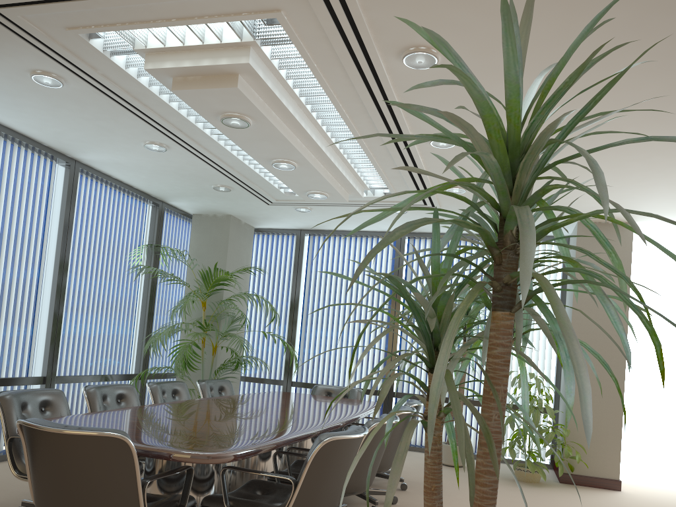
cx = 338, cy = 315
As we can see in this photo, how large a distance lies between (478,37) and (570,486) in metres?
5.15

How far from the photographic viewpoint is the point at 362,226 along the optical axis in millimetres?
1414

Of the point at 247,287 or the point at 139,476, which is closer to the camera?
the point at 139,476

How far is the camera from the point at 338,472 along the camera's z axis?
3208 millimetres

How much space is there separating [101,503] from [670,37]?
3.62 m

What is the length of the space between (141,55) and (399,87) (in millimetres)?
1645

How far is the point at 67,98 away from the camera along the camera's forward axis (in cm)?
444

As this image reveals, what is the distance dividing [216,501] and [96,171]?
4528 mm

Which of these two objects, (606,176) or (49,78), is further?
(606,176)

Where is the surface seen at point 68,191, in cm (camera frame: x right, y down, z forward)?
(-278, -128, 601)

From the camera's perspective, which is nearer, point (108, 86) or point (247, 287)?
point (108, 86)

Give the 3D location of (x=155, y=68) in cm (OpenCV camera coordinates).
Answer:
(-113, -153, 360)

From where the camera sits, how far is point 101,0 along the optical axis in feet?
10.1

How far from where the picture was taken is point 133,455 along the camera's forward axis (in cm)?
266

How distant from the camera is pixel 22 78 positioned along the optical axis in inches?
164

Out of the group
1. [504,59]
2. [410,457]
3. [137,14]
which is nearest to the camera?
[504,59]

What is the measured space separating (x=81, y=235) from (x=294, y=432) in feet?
13.3

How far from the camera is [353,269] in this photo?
28.2ft

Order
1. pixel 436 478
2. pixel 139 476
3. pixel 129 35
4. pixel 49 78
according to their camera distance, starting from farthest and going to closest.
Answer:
1. pixel 49 78
2. pixel 129 35
3. pixel 139 476
4. pixel 436 478

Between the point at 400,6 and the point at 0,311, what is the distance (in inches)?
180

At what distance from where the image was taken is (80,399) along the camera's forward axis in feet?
21.4

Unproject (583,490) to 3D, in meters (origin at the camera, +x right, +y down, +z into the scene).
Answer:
(2.67, 1.91, 6.34)

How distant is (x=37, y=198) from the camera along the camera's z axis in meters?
5.76
